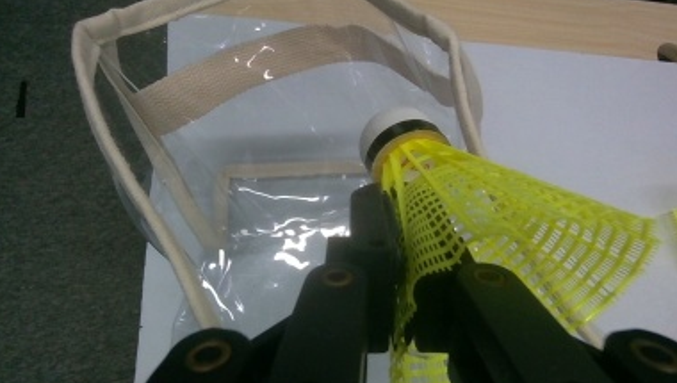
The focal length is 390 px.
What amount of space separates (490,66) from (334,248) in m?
0.34

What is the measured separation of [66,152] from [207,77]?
0.99 meters

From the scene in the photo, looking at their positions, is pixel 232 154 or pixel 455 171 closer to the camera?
pixel 455 171

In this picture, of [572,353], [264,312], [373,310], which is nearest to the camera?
[572,353]

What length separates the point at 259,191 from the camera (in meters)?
0.29

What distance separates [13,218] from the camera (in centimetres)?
92.4

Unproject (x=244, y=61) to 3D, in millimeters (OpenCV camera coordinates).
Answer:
(-50, -70, 209)

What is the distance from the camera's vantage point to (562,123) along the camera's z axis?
35.9 centimetres

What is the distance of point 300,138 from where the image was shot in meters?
0.31

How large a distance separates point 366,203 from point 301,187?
200 mm

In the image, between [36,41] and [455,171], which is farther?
[36,41]

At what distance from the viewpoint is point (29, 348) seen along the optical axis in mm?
854

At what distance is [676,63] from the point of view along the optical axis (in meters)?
0.45

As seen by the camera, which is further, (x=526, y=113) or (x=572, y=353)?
(x=526, y=113)

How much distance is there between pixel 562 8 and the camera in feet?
1.42

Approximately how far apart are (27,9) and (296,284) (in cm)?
126.0

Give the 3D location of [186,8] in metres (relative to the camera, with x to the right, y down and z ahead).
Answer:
(-0.069, -0.084, 0.177)

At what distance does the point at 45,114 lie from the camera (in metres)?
1.00

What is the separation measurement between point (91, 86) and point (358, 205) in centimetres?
11.1

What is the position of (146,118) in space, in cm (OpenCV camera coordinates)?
(-9.4, -3.6, 19.2)

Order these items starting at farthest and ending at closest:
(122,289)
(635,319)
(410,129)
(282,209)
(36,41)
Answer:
(36,41) → (122,289) → (635,319) → (282,209) → (410,129)

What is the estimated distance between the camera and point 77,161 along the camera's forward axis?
3.212ft

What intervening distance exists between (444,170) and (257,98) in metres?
0.24
